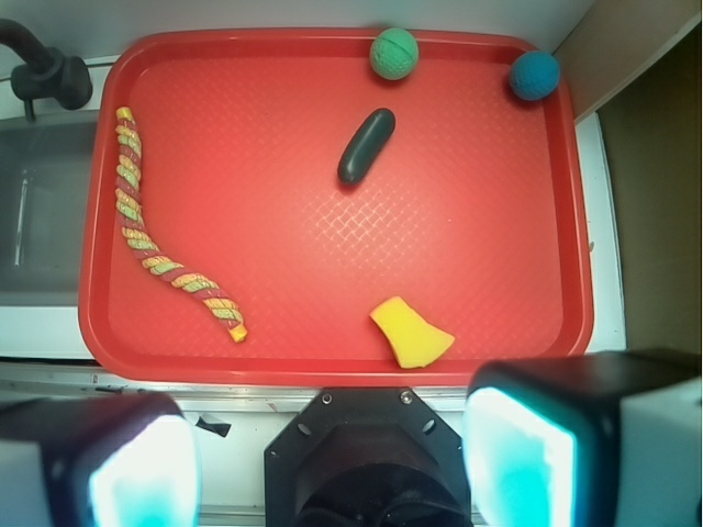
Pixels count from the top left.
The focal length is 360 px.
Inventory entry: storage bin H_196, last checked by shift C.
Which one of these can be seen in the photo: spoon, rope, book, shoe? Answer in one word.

Rope

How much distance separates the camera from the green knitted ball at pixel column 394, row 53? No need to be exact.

Estimated at 28 centimetres.

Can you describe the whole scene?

A red tray with a raised rim is seen from above, with a few small, colourful objects spread out on it and plenty of empty space between them. A grey basin is partly visible on the left, and parts of a gripper show along the bottom edge.

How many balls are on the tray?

There are two balls on the tray.

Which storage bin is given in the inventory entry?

Storage bin H_196

